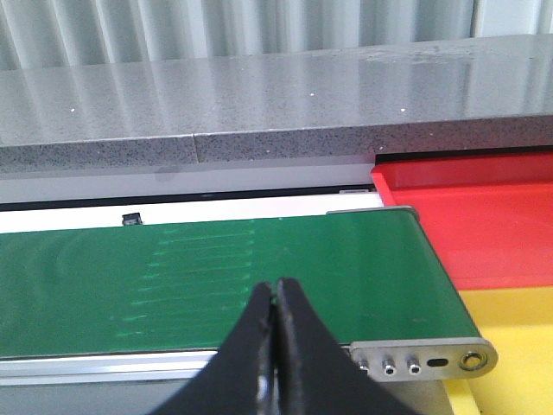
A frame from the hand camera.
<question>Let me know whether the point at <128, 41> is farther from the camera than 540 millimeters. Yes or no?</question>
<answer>yes</answer>
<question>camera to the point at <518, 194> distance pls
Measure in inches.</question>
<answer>around 20 inches</answer>
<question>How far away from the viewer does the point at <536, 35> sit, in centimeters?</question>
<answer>around 92 centimeters</answer>
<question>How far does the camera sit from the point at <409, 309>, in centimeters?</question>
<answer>around 26 centimeters</answer>
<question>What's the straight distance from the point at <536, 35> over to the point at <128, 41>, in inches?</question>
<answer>around 35 inches</answer>
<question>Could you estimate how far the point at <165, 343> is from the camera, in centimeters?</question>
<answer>around 26 centimeters</answer>
